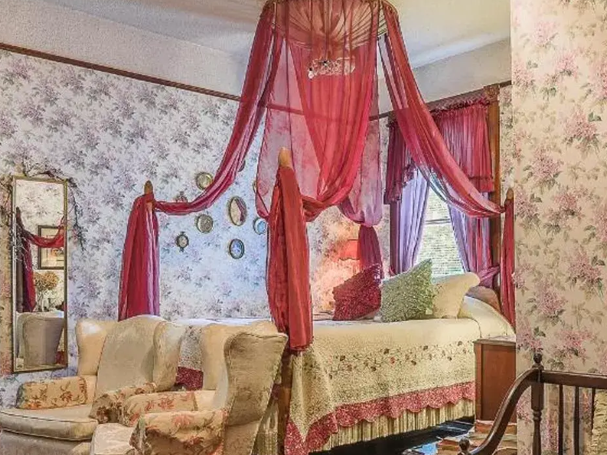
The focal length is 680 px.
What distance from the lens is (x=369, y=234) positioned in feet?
20.9

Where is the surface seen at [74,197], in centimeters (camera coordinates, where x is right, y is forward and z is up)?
(-164, 524, 19)

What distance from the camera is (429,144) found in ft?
13.3

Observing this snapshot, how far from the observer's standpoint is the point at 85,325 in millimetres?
4562

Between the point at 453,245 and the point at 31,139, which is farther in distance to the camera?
the point at 453,245

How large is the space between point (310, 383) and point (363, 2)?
2143mm

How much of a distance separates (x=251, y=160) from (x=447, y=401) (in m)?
2.74

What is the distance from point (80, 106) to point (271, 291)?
2.50 m

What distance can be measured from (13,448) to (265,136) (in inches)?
87.7

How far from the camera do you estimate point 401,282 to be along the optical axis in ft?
17.2

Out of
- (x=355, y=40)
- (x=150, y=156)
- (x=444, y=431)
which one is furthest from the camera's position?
(x=150, y=156)

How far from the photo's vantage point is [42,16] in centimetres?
530

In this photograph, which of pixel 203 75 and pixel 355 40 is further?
pixel 203 75

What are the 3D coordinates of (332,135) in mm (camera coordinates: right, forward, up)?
(186, 3853, 496)

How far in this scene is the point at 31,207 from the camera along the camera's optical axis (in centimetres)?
504

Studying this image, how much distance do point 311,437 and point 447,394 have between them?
124cm

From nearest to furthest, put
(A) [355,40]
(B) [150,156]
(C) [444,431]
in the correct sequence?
(A) [355,40] < (C) [444,431] < (B) [150,156]

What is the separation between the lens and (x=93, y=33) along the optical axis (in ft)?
18.1

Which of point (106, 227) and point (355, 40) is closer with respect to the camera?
point (355, 40)

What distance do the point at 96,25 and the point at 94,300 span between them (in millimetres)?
2090

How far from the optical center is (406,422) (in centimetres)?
431

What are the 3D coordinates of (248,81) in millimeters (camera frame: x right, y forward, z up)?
(-285, 4070, 821)

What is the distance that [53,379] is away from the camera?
4.31 m
